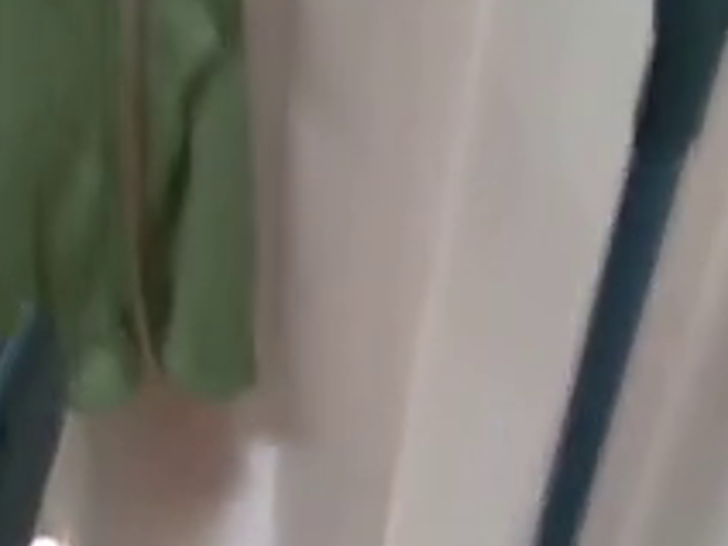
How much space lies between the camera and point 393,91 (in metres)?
0.74

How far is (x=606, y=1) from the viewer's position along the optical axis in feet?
2.22

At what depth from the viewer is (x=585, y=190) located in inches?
29.40

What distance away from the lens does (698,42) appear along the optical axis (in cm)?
39.6

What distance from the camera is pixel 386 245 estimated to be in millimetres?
801

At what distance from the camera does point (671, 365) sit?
0.81 m

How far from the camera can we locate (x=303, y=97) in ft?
2.47

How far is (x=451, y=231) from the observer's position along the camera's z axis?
78.6 cm

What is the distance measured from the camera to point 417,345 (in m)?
0.84
